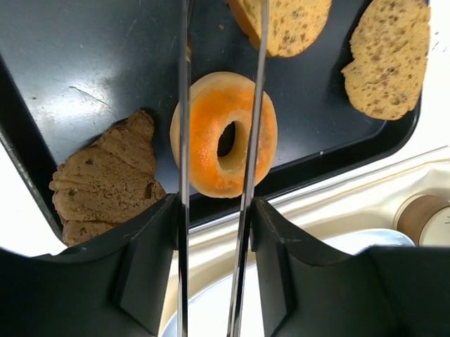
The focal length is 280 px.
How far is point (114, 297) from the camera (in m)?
0.068
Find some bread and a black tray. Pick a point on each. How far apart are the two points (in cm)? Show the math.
Bread: at (389, 41), depth: about 22.8 cm
Black tray: at (86, 61), depth: about 19.2 cm
Difference in the image plane: about 23.7 cm
Depth difference = 22.8 - 19.2 = 3.6 cm
Straight-line distance = sqrt(difference in the image plane^2 + depth difference^2) = sqrt(23.7^2 + 3.6^2) = 24.0 cm
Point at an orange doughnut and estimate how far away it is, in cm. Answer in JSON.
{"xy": [222, 96], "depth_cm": 19.0}
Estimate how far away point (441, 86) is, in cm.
29.3
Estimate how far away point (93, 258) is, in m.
0.063
